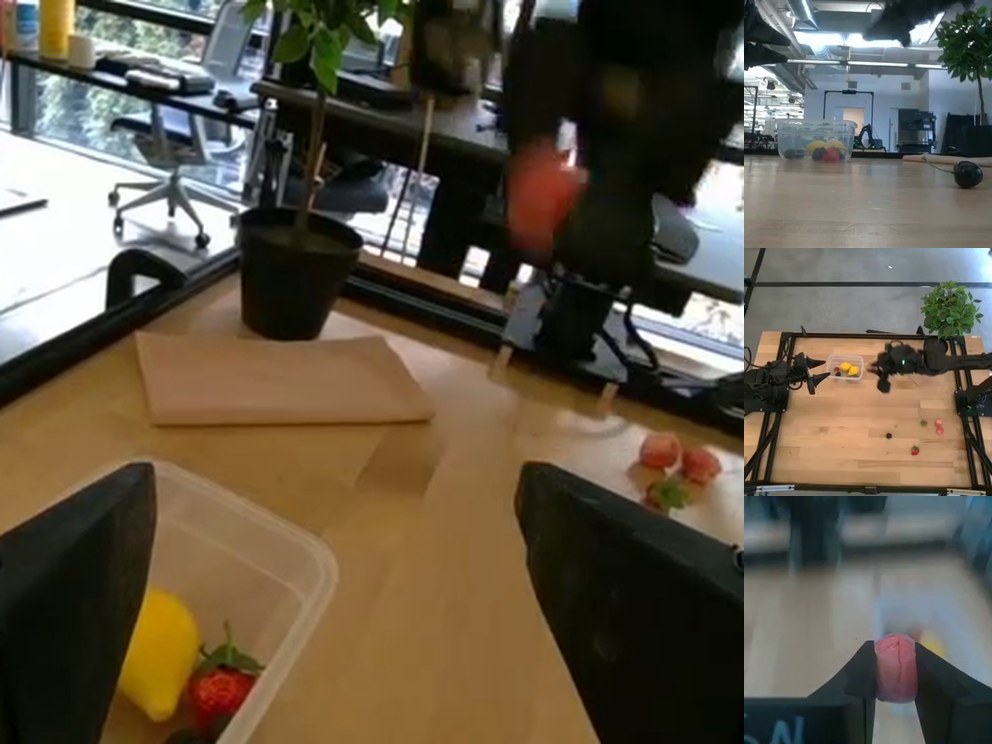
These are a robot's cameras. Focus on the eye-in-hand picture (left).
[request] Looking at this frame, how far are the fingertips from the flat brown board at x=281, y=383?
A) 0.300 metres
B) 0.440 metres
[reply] B
